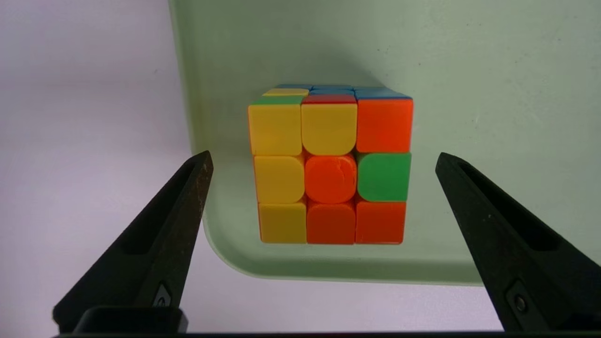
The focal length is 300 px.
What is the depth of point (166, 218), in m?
0.087
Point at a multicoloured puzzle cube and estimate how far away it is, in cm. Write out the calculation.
Location: (331, 169)
Edge pixels: (253, 163), (410, 165)
Size in the image = √((410 - 253)² + (165 - 163)²) = 157 px
Actual size ≈ 5.5 cm
Distance from the camera = focal length × actual size / size in the image = 300 × 5.5 / 157 = 10.5 cm
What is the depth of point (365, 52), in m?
0.146
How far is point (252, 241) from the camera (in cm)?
18.7
